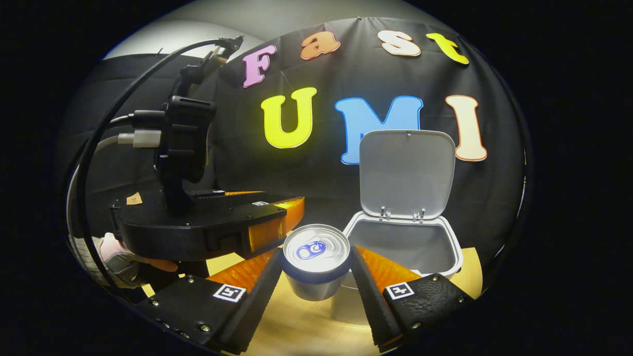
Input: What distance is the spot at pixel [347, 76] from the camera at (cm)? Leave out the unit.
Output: 54.0
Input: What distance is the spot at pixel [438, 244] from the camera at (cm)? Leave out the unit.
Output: 24.8
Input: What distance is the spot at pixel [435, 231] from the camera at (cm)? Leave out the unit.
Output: 26.8
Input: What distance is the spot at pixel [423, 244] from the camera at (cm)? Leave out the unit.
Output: 29.4
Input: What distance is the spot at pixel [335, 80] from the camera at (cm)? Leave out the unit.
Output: 56.2
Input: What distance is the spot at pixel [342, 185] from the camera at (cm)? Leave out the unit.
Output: 64.8
